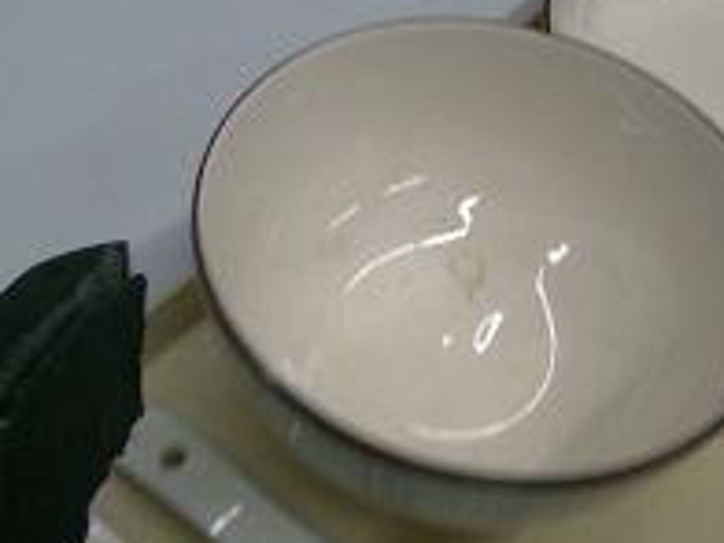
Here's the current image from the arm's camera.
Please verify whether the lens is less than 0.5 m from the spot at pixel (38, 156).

yes

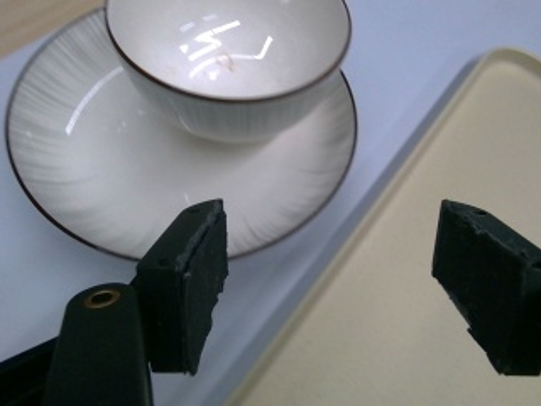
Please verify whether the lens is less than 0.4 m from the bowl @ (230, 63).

yes

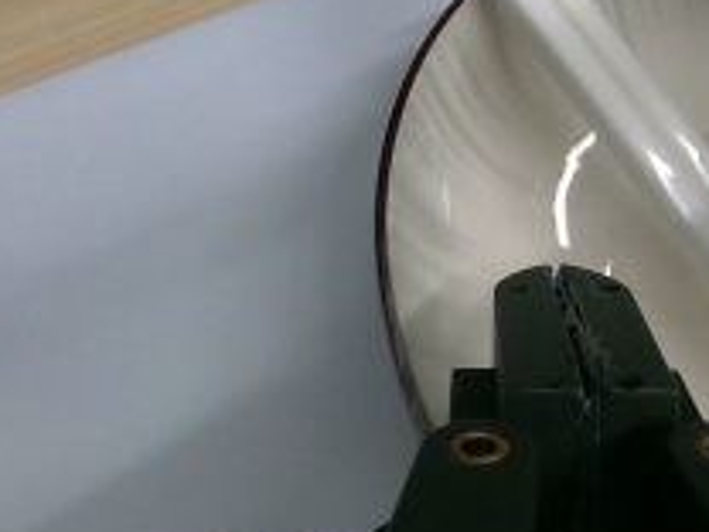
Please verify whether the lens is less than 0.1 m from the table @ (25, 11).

no

